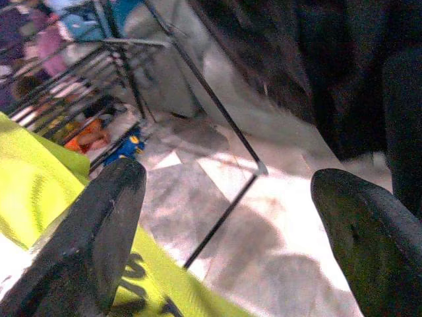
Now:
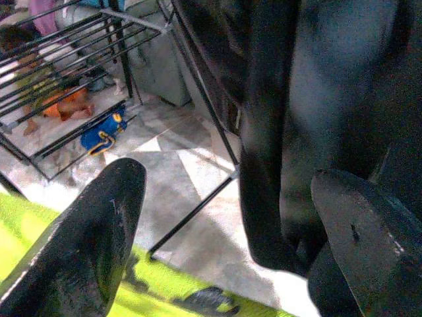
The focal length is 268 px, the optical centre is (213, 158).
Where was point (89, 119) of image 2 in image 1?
[108, 146]
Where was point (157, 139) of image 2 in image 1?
[175, 152]
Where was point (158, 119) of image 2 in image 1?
[173, 133]
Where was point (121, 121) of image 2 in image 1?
[138, 142]
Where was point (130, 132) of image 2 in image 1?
[149, 151]
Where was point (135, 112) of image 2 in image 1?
[150, 131]
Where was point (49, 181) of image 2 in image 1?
hidden
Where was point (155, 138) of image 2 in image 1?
[174, 152]
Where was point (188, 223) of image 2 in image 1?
[221, 227]
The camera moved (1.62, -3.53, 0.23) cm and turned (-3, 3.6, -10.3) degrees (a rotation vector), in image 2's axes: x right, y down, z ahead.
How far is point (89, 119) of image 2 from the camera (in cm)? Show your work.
Same point in image 1: (108, 146)
Lens distortion: small
Without the rotation = (108, 146) rotated by (3, -3.6, 10.3) degrees = (93, 111)
Shift in y = 111 - 119 = -8 px, too small to triangulate
Depth ≈ 114.6 cm
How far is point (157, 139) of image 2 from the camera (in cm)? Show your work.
Same point in image 1: (175, 152)
Lens distortion: small
Without the rotation = (175, 152) rotated by (3, -3.6, 10.3) degrees = (161, 130)
Shift in y = 130 - 139 = -9 px, too small to triangulate
Depth ≈ 107.6 cm
